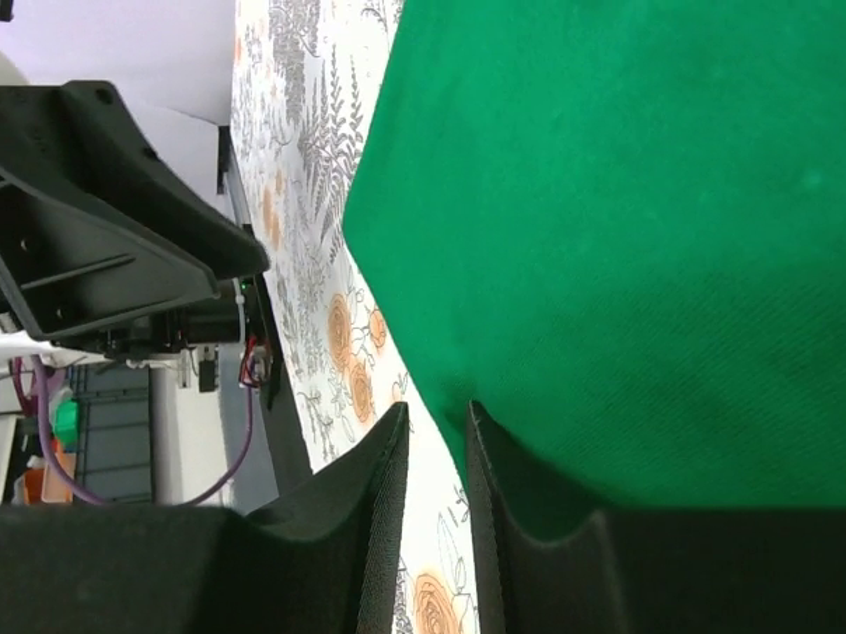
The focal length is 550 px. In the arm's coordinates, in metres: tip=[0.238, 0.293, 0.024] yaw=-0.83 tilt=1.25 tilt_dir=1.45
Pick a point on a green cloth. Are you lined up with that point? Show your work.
Green cloth: at (555, 251)
Going straight down, the gripper lands at: (455, 410)
Error right in the picture ≈ 0.043 m
Error up in the picture ≈ 0.039 m
Picture right, in the arm's axes = (cos(yaw), sin(yaw)) = (cos(-0.83), sin(-0.83)) = (0.675, -0.738)
Picture up, in the arm's axes = (-sin(yaw), cos(yaw)) = (0.738, 0.675)
Move = error right × picture right + error up × picture up = 0.043 × (0.675, -0.738) + 0.039 × (0.738, 0.675) = (0.058, -0.005) m
New position = tip + move = (0.238, 0.293) + (0.058, -0.005) = (0.296, 0.288) m
Distance to move = √(0.058² + (-0.005)²) = 0.058 m
Lined up (within 0.02 m)? 0.058 ≥ 0.02, so no
